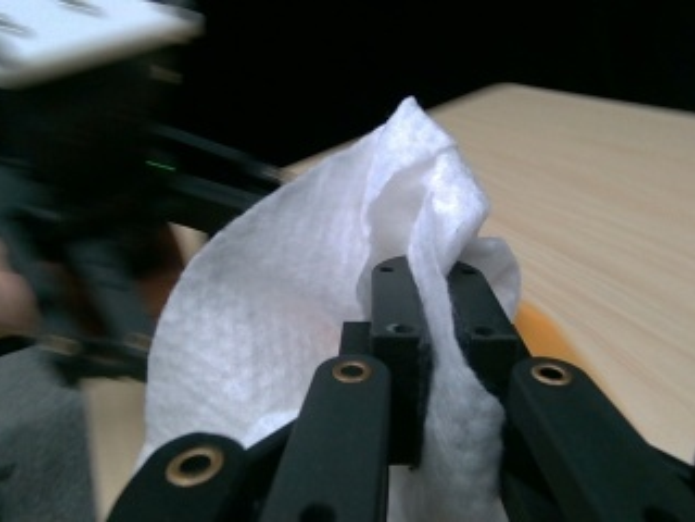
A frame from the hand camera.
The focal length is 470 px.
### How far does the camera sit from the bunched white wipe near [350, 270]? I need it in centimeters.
Approx. 12.8 cm.

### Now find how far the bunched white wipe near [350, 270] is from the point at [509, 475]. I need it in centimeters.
Approx. 7.0 cm.

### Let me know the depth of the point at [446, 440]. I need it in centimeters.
Approx. 7.2 cm.

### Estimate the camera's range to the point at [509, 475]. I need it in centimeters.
Approx. 6.9 cm.

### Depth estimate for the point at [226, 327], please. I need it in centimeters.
Approx. 12.2 cm.

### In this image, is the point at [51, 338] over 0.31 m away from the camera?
Nope.

